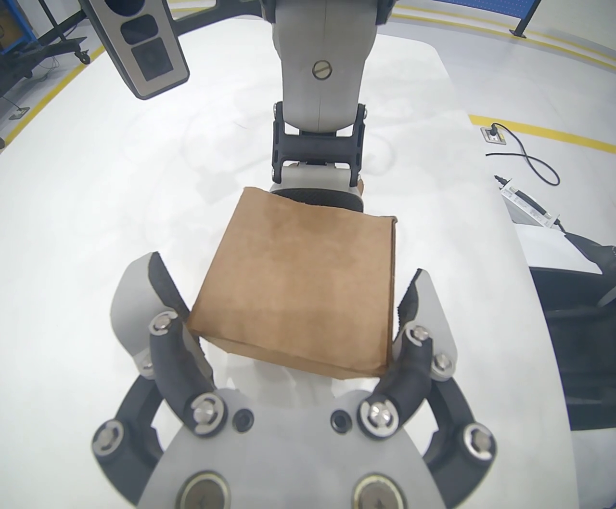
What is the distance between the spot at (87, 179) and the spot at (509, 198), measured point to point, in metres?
Roughly 1.33 metres.
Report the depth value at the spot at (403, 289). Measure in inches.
Roughly 7 inches.
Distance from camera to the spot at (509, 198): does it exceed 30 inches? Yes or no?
Yes.
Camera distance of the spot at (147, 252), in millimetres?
Roughly 195 millimetres.
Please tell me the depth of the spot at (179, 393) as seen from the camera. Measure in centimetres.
Roughly 6 centimetres.
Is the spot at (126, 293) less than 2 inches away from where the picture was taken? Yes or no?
No.
